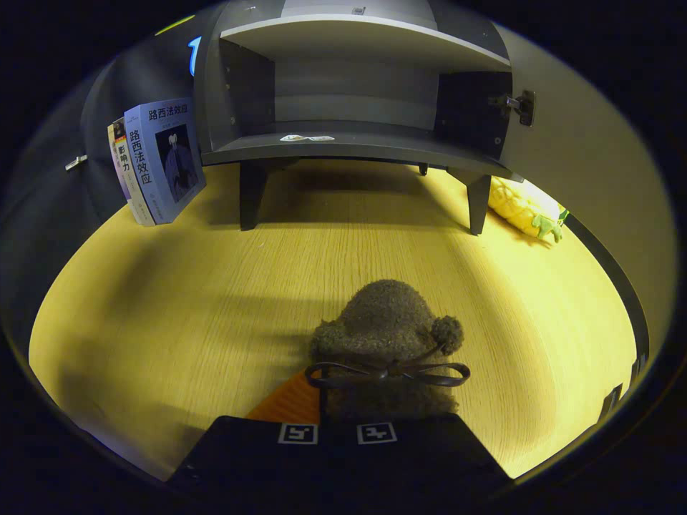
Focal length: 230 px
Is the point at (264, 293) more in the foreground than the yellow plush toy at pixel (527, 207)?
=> Yes
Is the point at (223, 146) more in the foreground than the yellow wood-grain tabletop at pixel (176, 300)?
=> No
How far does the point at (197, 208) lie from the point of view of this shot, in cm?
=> 34.0 centimetres
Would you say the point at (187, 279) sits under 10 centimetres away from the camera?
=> No
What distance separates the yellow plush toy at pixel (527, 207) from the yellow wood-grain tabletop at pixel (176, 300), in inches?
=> 19.7 inches
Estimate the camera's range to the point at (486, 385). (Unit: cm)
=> 12.5 centimetres
